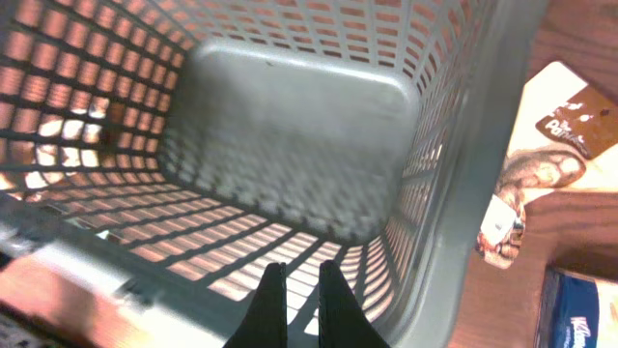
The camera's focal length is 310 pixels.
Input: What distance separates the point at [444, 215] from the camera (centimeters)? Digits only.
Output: 14.5
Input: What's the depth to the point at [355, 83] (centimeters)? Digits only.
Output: 41.2
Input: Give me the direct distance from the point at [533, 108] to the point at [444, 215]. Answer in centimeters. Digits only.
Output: 32.7
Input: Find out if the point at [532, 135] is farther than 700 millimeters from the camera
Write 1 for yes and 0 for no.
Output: 0
